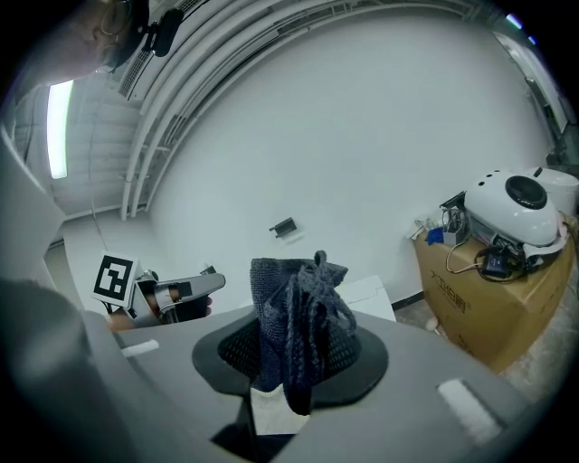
Distance of the dark knitted cloth at x=298, y=311 relative to the spot at x=239, y=165 (mm)? Leave out the unit.
1268
So how far away from us is the spot at x=239, y=165 in this picture (mm)? Leave out the unit.
1067
How far does the dark knitted cloth at x=298, y=311 lie from the point of view of this shot (mm)? Leave out the unit.
74
the depth at the spot at x=246, y=156 (mm)? Leave out the unit.
1027
closer one? the spot at x=375, y=250 / the spot at x=185, y=222
spot at x=375, y=250
